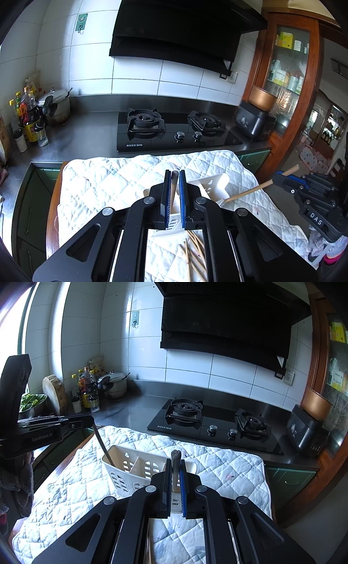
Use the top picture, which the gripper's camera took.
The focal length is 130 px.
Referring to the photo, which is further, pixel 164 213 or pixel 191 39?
pixel 191 39

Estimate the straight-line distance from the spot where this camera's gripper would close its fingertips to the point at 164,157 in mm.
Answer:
390

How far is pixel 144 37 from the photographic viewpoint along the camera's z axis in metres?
0.609

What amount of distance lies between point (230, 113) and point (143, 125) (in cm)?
88.3

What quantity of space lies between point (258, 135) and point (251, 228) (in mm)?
974

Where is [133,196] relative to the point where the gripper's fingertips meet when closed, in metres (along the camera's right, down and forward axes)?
(-0.121, 0.124, 0.216)

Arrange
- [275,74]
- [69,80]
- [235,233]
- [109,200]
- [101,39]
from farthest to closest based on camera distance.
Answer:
[275,74] → [69,80] → [101,39] → [109,200] → [235,233]

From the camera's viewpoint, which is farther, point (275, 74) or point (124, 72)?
point (275, 74)

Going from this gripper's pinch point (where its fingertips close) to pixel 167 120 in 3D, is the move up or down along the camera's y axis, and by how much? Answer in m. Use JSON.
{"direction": "up", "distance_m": 0.165}

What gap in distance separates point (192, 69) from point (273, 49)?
0.832m

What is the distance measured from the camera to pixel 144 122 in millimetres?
688

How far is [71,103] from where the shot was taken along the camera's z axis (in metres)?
0.680

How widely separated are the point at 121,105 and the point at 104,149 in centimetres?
43.7

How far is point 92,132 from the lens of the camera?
23.36 inches

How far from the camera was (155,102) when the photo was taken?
0.917 meters

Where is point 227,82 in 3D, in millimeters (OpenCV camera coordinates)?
(458, -509, 1035)

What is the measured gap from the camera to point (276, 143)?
0.878m

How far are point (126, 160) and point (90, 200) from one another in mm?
203

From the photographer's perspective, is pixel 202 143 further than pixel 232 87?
No

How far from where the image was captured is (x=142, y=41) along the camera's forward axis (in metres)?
0.619

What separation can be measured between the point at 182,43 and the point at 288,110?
3.171 feet

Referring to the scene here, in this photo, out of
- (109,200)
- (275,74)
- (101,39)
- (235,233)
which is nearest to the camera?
(235,233)

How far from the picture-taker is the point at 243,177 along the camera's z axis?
19.36 inches

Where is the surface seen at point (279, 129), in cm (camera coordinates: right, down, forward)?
(87.9, -9.3, 88.5)

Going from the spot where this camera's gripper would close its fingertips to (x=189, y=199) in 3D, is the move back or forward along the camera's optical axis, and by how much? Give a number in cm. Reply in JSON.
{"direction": "back", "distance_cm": 4.9}

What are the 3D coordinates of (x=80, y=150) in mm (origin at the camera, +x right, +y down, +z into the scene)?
(-407, 43, 470)

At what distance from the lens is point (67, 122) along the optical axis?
1.992ft
